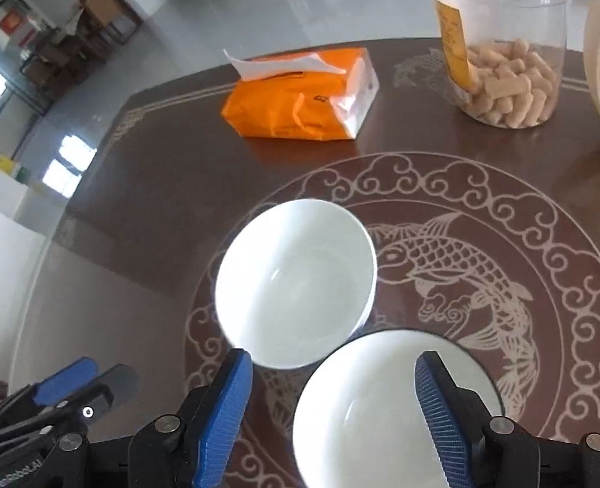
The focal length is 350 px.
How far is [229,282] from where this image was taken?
0.24m

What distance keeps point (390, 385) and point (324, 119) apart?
0.23m

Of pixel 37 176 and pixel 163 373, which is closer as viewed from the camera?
pixel 163 373

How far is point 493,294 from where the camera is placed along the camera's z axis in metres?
0.21

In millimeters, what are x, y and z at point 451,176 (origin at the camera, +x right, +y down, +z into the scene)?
(122, -57, 258)

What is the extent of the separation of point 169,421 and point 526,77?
0.993 ft

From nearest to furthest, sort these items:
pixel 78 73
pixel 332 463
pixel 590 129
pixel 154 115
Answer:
1. pixel 332 463
2. pixel 590 129
3. pixel 154 115
4. pixel 78 73

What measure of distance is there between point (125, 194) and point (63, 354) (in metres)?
0.25

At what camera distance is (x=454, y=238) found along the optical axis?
23.7 centimetres

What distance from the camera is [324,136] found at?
323 mm

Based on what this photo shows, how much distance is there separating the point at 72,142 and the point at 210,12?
5.620ft

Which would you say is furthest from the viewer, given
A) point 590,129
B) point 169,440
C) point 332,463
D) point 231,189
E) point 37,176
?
point 37,176

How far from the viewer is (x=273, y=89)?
0.31 meters

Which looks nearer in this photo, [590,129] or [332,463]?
[332,463]

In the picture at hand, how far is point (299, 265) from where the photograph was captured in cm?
24.9

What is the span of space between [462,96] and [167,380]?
0.37 metres

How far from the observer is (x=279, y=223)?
0.793 ft

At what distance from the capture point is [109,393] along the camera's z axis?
0.466 feet

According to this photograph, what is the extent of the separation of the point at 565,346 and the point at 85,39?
181.64 inches

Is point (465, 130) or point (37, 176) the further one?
point (37, 176)

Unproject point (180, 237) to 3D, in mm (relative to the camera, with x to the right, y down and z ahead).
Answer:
(-131, -8, 365)

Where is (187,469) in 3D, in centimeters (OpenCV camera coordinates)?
(-2.8, 5.2, 6.5)

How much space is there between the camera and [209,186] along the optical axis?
14.95 inches
